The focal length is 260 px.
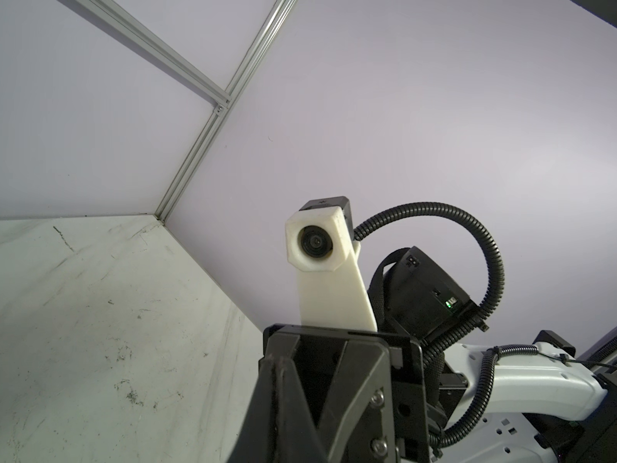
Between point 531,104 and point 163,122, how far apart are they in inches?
32.35

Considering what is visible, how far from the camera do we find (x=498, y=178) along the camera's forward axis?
0.63 m

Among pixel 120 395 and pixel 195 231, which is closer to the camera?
pixel 120 395

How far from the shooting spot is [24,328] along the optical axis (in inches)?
12.57

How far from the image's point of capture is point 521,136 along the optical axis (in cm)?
61.5

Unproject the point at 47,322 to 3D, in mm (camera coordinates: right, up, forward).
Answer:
(-387, -126, 345)

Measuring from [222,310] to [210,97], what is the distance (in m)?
0.53

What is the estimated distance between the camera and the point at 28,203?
441 millimetres

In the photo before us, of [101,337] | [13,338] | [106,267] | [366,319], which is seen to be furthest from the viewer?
[106,267]

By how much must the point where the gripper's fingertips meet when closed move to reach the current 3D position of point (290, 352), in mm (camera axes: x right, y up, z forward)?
(1, -14, 52)

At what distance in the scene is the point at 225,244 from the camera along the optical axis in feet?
2.48

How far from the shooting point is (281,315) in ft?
2.43

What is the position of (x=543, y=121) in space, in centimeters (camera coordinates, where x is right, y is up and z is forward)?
(49.0, 21.7, 60.6)

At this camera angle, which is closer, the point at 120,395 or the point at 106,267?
the point at 120,395

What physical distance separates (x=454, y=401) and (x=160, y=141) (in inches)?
28.30

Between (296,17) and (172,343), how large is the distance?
2.575 ft

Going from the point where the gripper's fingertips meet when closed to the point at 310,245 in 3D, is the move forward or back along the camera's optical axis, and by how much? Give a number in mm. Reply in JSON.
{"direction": "forward", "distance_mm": 63}

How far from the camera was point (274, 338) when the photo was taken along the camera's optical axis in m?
0.16

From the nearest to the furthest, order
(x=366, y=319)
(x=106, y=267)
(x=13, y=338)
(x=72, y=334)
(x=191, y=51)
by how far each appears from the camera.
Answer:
(x=366, y=319)
(x=13, y=338)
(x=72, y=334)
(x=106, y=267)
(x=191, y=51)

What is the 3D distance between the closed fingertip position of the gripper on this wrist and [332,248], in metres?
0.08

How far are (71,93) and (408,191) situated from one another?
70.4 centimetres

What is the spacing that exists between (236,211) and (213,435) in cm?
49.8

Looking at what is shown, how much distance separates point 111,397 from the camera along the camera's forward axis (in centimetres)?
33.9

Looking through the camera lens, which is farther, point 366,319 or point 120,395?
point 120,395

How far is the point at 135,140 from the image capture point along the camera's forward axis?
1.828 ft

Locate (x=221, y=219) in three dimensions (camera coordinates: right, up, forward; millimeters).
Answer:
(-262, 33, 754)

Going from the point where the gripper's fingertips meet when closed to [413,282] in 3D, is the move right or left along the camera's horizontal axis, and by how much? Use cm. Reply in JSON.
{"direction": "right", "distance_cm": 9.6}
